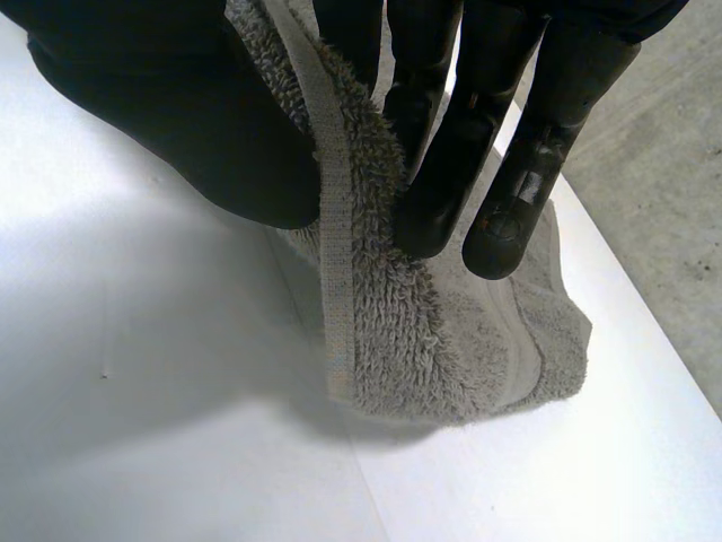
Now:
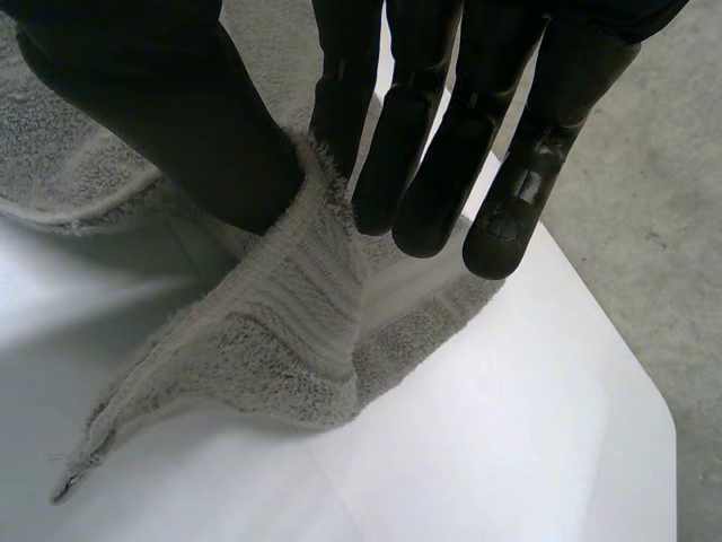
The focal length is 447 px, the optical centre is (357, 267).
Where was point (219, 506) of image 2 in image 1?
out of view
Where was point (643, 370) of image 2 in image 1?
out of view
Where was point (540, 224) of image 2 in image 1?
[691, 378]
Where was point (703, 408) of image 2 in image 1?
out of view
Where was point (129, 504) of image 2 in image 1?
out of view
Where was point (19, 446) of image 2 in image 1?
out of view
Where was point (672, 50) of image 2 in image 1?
out of view
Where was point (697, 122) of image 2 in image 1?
out of view
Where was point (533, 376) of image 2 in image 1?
out of view
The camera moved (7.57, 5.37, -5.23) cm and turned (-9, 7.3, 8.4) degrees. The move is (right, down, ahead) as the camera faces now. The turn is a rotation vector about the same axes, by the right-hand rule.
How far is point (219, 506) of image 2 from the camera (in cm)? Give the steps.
In image 1: out of view, so can't triangulate
Estimated depth ≈ 18.6 cm
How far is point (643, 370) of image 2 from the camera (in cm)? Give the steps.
In image 1: out of view, so can't triangulate
Estimated depth ≈ 62.5 cm
